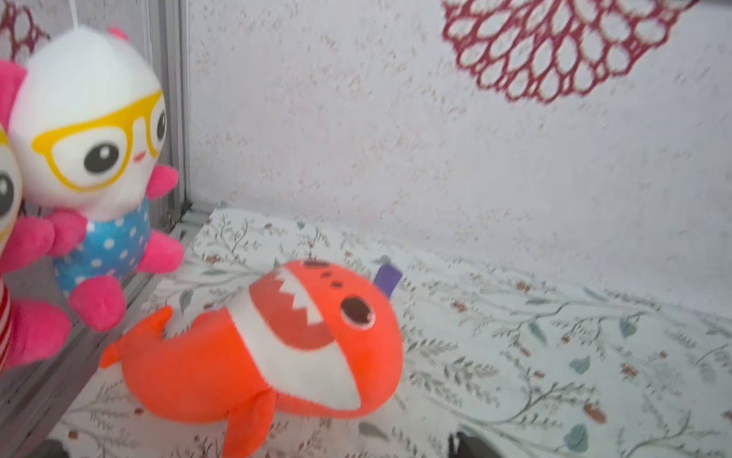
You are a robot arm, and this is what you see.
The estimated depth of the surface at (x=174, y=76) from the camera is forty-two centimetres.
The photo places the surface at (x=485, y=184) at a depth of forty-nine centimetres.
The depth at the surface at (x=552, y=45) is forty-two centimetres.
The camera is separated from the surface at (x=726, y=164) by forty-seven centimetres.
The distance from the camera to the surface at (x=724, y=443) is thirty-seven centimetres.
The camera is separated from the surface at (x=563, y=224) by fifty-one centimetres.
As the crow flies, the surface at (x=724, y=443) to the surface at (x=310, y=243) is thirty-six centimetres.
